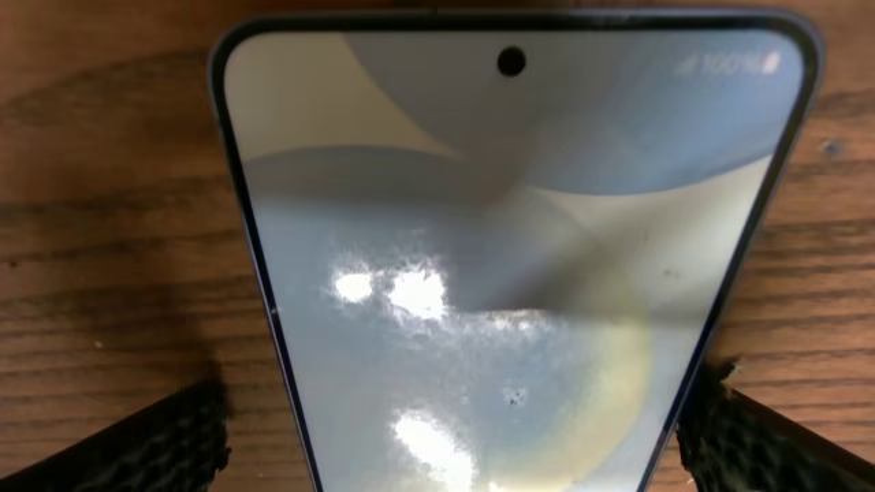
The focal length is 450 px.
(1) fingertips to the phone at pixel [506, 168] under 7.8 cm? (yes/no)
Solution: Yes.
